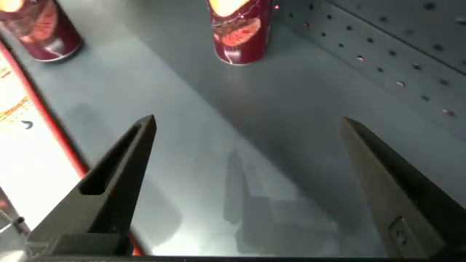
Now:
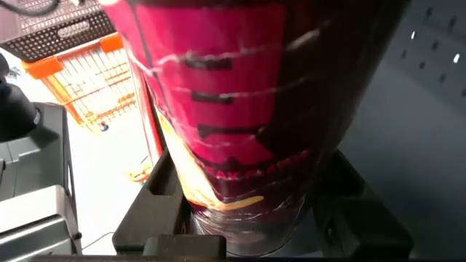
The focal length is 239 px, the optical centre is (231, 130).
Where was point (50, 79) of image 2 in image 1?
out of view
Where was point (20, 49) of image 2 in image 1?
out of view
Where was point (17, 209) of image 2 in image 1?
out of view
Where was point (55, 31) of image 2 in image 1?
out of view
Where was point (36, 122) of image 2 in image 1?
out of view
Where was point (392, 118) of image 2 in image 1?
hidden
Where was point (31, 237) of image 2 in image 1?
out of view
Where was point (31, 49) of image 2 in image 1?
out of view
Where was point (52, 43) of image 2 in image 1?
out of view
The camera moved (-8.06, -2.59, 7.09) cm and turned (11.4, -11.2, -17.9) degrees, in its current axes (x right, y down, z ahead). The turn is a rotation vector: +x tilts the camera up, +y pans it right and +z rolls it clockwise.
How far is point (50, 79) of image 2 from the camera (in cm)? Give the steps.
Same point in image 1: out of view, so can't triangulate
Estimated depth ≈ 62.4 cm
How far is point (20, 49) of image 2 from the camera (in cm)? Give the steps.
Same point in image 1: out of view, so can't triangulate
Estimated depth ≈ 55.2 cm
